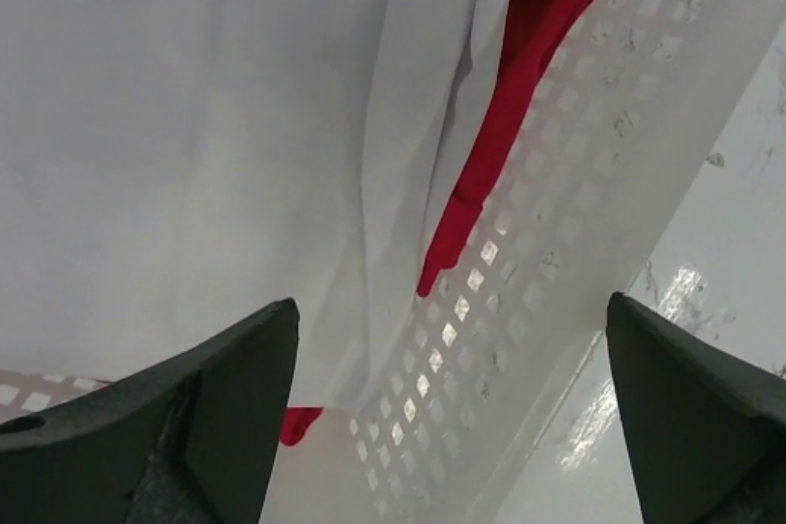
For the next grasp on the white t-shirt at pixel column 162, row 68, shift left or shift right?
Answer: Left
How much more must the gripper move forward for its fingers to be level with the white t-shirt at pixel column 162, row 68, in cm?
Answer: About 6.2 centimetres
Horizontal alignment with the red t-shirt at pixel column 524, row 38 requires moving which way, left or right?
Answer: Right
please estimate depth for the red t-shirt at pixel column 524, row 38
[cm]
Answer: About 17.8 centimetres
